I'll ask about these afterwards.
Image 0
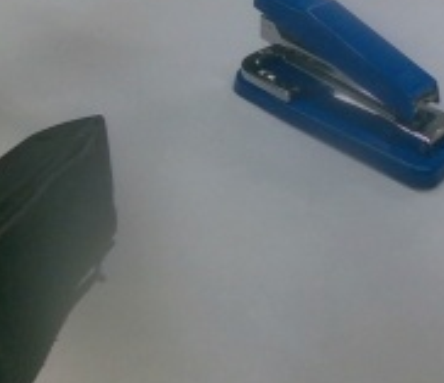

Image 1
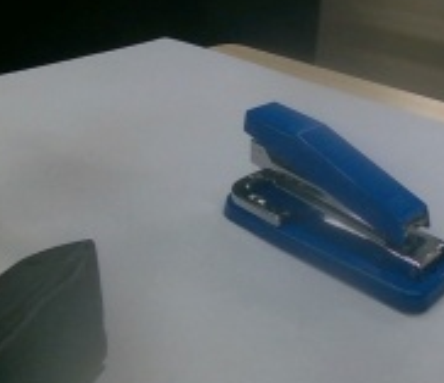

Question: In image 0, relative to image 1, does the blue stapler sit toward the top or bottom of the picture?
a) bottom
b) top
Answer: b

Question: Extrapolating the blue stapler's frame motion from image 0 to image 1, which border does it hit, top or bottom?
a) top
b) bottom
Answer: b

